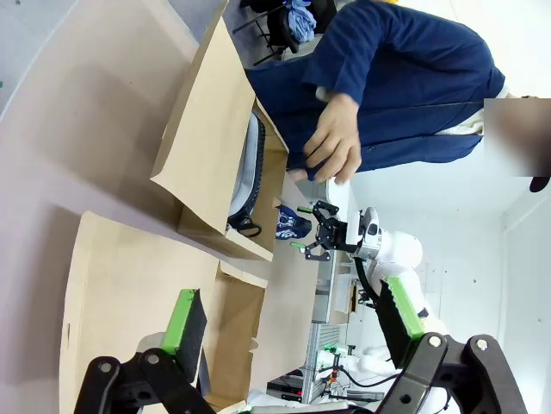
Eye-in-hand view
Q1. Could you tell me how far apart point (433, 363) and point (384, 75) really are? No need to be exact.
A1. Best guess: 27 inches.

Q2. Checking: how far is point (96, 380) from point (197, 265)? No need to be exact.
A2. roughly 12 inches

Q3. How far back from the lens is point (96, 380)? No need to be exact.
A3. 3 inches, roughly.

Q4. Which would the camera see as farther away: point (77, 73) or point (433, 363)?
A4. Point (77, 73) is more distant.

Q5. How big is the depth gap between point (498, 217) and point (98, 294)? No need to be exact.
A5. Roughly 103 inches.

